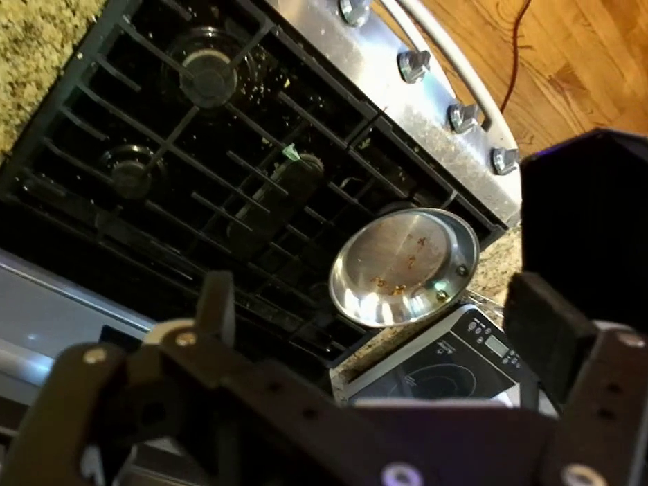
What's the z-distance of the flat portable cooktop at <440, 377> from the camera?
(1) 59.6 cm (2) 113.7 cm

2

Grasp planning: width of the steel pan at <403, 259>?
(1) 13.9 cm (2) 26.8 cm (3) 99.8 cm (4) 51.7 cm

2

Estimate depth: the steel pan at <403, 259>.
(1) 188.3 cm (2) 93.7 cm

2

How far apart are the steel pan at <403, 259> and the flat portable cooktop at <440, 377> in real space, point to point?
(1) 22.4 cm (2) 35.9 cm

2

